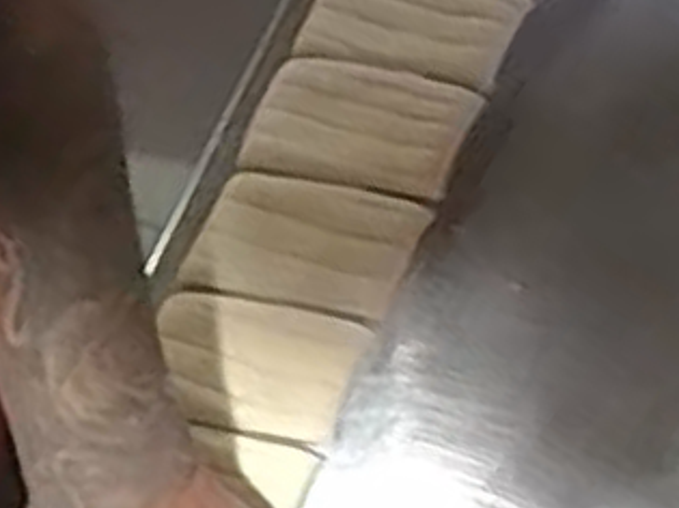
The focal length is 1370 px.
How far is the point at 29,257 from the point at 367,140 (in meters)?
0.203

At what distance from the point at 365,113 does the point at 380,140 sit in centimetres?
1.4

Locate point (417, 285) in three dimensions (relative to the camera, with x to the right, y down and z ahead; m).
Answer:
(0.032, 0.013, 0.572)

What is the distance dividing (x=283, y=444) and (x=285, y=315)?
0.054m

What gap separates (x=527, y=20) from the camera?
61.9cm

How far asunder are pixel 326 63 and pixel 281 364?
13.7cm

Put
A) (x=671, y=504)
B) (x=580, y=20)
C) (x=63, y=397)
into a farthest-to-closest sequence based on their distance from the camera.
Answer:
(x=580, y=20)
(x=671, y=504)
(x=63, y=397)

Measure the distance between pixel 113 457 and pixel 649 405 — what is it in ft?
0.757

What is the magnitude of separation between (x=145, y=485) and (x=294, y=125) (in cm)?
20.0

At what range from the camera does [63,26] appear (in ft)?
1.348

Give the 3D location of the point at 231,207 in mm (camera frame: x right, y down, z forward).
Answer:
(-45, -19, 584)

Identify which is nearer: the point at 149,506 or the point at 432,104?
the point at 149,506

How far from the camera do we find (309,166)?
58.8 cm

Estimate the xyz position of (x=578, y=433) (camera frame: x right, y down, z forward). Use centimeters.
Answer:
(9.8, 7.4, 55.7)

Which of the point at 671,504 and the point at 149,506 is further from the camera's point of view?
the point at 671,504

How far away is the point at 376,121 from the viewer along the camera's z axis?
0.593m

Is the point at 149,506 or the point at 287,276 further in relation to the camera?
the point at 287,276

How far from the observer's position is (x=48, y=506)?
445 mm

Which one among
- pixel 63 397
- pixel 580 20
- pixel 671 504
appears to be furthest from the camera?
pixel 580 20

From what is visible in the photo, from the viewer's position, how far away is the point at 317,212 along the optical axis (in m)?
0.581

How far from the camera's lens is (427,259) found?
1.885ft

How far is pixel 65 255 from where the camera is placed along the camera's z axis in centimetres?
42.3

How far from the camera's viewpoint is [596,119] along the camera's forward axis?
1.963 feet
